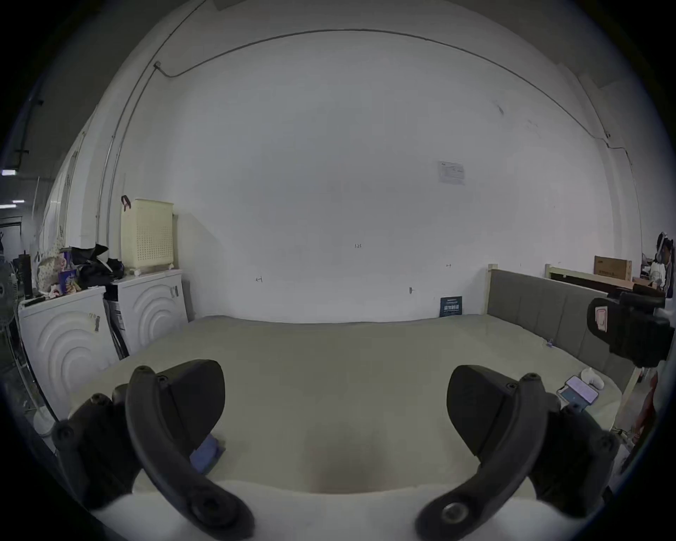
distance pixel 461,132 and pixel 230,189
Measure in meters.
around 1.736 meters

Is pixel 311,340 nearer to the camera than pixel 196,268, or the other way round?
pixel 311,340

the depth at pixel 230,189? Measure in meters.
around 1.183 meters

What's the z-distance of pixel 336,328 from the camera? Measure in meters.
around 1.104 meters

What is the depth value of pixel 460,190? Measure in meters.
around 1.126 meters

